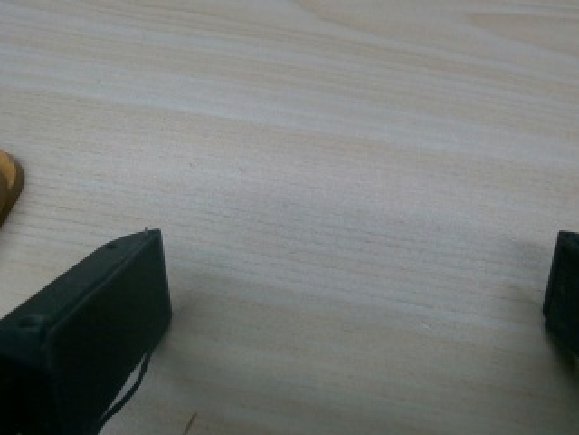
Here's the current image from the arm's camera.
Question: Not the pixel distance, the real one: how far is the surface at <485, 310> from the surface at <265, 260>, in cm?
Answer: 5.8 centimeters

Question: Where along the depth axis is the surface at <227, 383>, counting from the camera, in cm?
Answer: 9.3 centimeters

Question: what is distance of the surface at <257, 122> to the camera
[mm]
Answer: 128 millimeters

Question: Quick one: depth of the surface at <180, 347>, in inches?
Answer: 3.8 inches

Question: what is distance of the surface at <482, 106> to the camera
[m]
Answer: 0.125 meters

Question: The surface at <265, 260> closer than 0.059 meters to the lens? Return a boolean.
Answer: false

